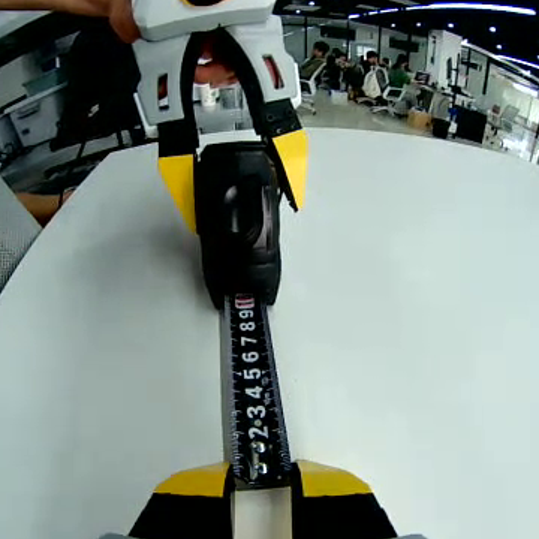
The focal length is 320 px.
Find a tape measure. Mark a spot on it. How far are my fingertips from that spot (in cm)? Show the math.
Where the fingertips would meet: pixel (264, 459), depth ≈ 12.5 cm
Tape measure: pixel (261, 460), depth ≈ 11.4 cm
Forward = object depth − fingertip depth = 11.4 − 12.5 = -1.1 cm
Right of the fingertips ≈ -0.2 cm
Down from the fingertips ≈ -0.5 cm
Total distance = √(forward² + right² + down²) = √((-1.1)² + (-0.2)² + (-0.5)²) = 1.2 cm
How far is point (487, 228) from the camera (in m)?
0.259
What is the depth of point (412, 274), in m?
0.209
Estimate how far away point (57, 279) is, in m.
0.225
